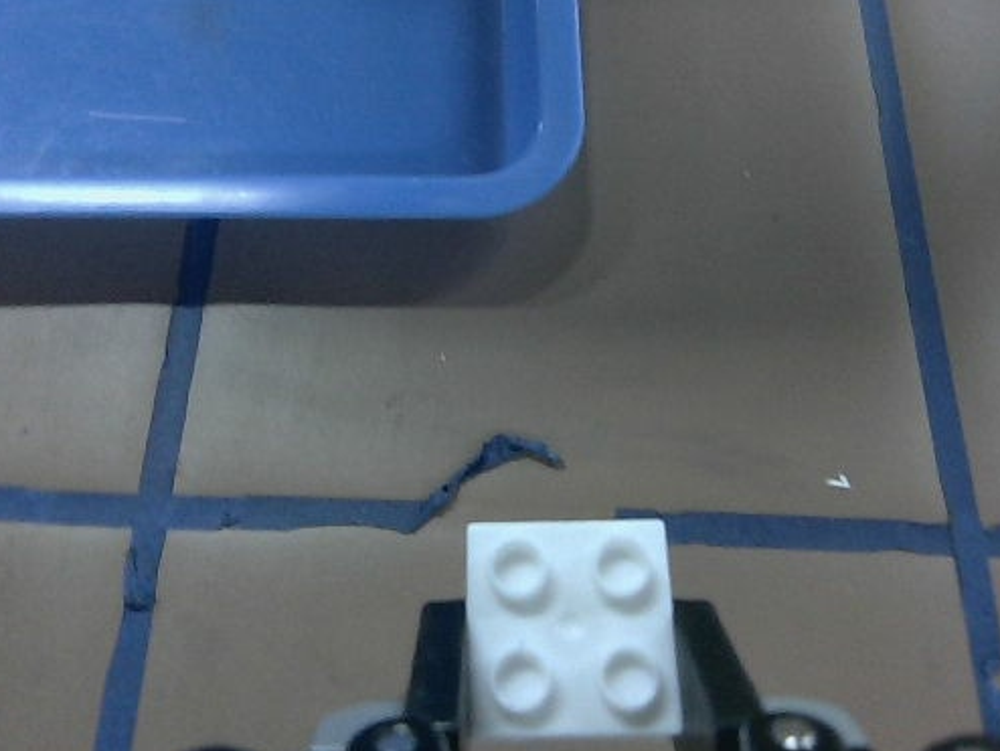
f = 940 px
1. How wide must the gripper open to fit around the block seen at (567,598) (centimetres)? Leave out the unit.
3.1
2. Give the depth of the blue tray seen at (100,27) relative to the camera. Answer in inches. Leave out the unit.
13.6
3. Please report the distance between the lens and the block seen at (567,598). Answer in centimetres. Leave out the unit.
14.3
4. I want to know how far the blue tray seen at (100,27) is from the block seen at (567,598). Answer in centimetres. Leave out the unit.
29.8
